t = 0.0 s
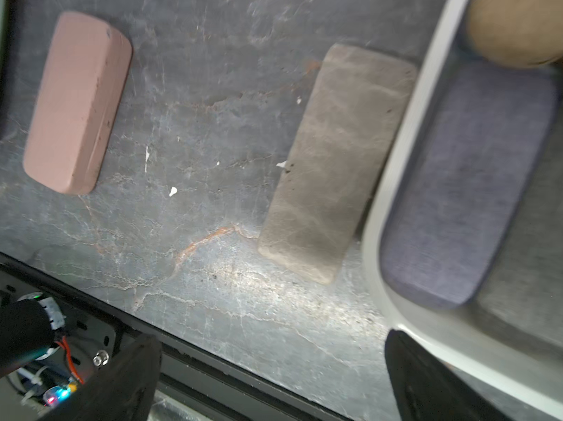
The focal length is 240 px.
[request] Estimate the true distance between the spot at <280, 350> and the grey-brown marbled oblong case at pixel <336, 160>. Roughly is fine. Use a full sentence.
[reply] The distance of the spot at <280, 350> from the grey-brown marbled oblong case at pixel <336, 160> is about 169mm.
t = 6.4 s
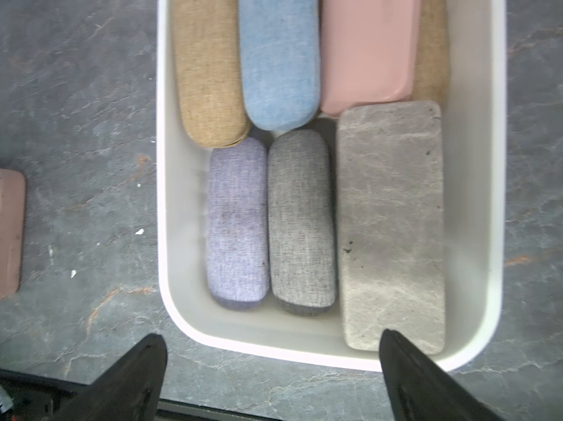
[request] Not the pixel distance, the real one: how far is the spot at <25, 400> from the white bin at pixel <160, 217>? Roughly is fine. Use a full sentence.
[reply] The vector from the spot at <25, 400> to the white bin at pixel <160, 217> has a length of 351mm.
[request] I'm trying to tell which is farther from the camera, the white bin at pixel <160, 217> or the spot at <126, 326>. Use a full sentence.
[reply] Of the white bin at pixel <160, 217> and the spot at <126, 326>, the more distant from the viewpoint is the spot at <126, 326>.
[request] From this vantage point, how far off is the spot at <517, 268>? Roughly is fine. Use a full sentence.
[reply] In this image, the depth of the spot at <517, 268> is roughly 215mm.
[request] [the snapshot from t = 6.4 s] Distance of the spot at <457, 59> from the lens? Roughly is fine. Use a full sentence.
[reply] The spot at <457, 59> appears at a camera distance of 183mm.
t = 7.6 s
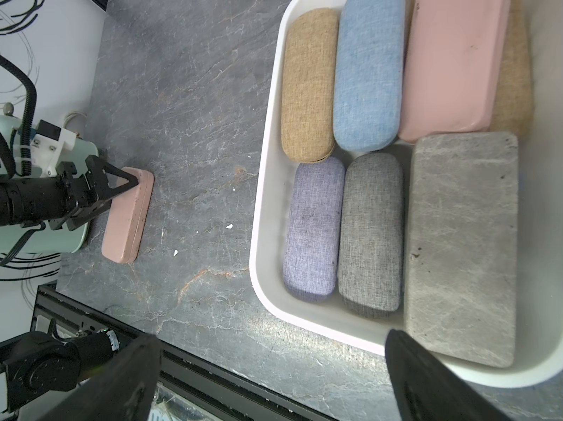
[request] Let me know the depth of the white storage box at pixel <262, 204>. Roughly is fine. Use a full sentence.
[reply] The photo places the white storage box at pixel <262, 204> at a depth of 263mm.
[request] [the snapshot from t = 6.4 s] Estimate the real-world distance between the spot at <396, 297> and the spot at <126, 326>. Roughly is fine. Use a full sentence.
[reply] The segment joining the spot at <396, 297> and the spot at <126, 326> has a length of 311mm.
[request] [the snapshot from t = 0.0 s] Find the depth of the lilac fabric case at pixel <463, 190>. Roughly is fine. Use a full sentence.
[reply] The camera sees the lilac fabric case at pixel <463, 190> at a depth of 152mm.
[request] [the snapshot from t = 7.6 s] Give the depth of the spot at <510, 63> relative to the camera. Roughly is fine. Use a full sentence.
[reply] The spot at <510, 63> lies at roughly 214mm from the camera.
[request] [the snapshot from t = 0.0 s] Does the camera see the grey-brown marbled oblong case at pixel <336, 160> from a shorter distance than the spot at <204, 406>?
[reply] Yes.
